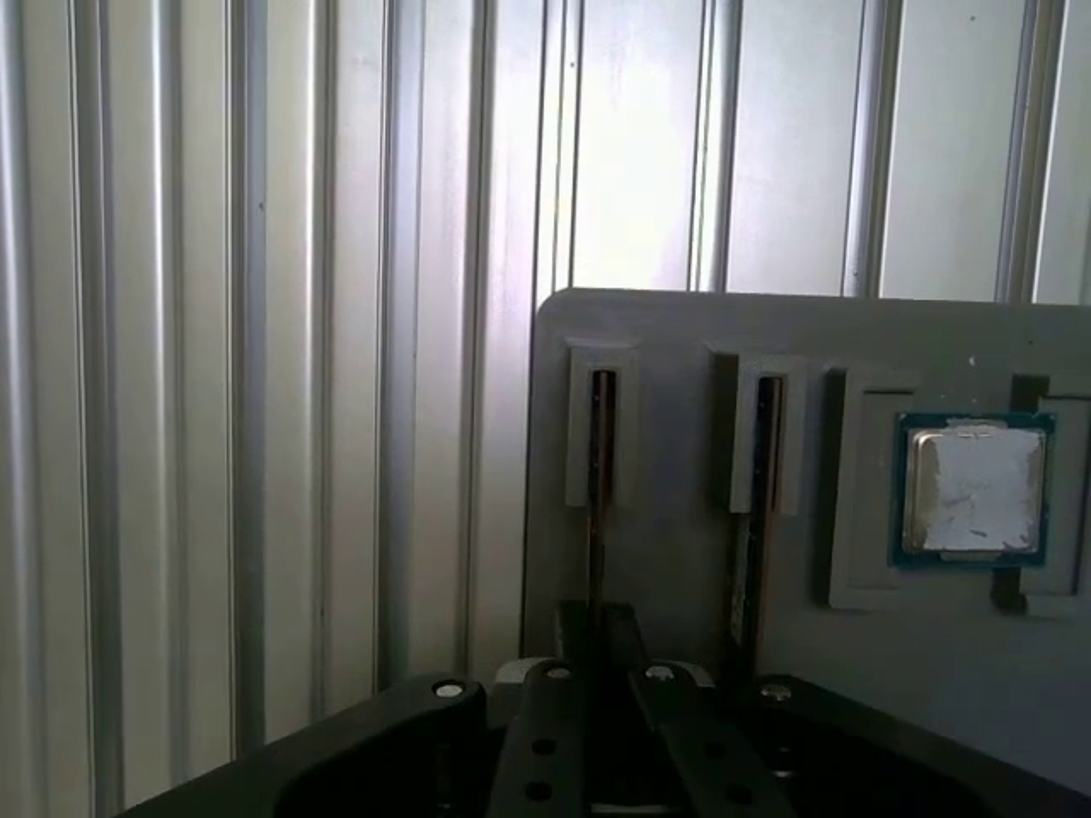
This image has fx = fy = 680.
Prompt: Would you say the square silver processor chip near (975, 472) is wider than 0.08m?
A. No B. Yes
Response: A. No

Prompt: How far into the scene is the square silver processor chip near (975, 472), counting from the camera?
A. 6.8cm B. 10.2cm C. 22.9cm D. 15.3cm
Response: D. 15.3cm

